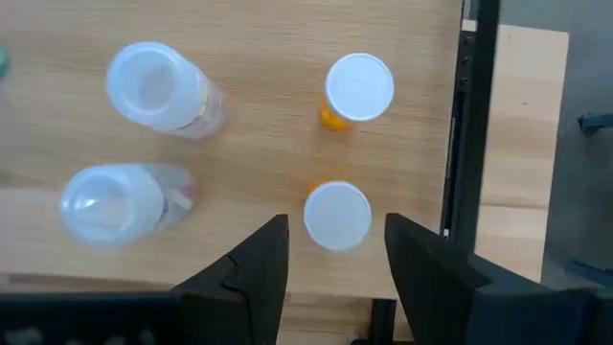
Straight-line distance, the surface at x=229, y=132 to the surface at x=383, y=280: 13 cm.
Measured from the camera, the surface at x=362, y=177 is 18 cm away.
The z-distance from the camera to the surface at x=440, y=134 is 18 cm.
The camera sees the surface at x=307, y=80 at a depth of 18 cm.
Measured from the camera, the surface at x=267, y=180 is 18 cm away.
